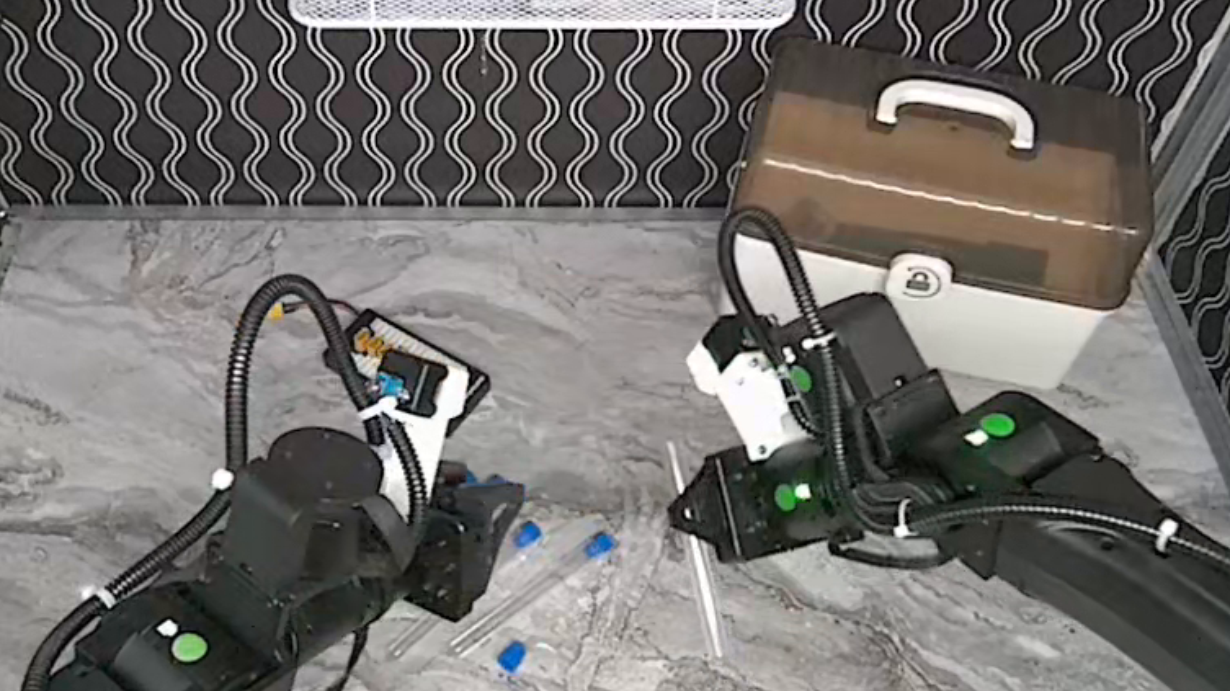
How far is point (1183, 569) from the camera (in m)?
0.512
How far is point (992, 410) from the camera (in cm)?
60.1
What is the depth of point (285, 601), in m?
0.571
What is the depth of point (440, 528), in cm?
67.0
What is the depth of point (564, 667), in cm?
93.1
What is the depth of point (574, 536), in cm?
99.5
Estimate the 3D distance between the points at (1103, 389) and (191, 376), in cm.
82.6
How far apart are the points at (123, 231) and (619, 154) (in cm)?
50.4
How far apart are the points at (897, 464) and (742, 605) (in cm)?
39.9
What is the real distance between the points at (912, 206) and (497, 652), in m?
0.475
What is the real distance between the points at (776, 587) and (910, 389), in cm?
37.9
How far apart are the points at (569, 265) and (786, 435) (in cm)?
49.3
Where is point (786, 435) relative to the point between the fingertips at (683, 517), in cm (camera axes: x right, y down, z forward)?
4.9, -6.2, -8.7
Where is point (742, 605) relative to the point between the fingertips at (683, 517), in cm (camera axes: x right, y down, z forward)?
6.9, 9.1, 14.8
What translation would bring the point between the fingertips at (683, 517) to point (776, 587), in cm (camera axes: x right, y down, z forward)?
9.7, 7.8, 15.3
